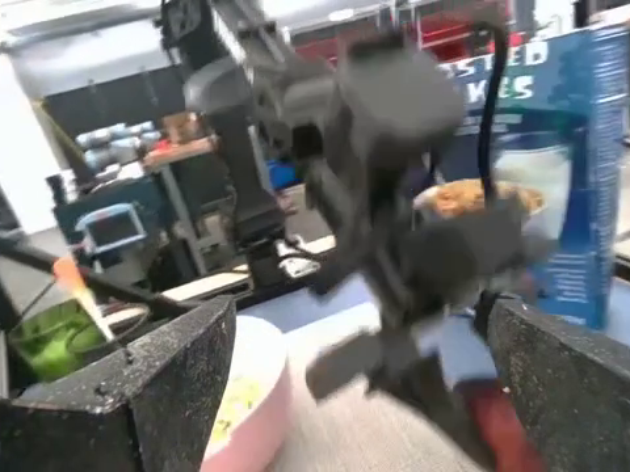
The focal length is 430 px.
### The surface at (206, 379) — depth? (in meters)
about 0.086 meters

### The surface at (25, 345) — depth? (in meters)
about 0.476 meters

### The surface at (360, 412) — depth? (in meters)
about 0.379 meters

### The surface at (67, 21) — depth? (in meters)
about 4.116 meters

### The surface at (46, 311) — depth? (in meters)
about 0.521 meters

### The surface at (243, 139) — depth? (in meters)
about 0.556 meters

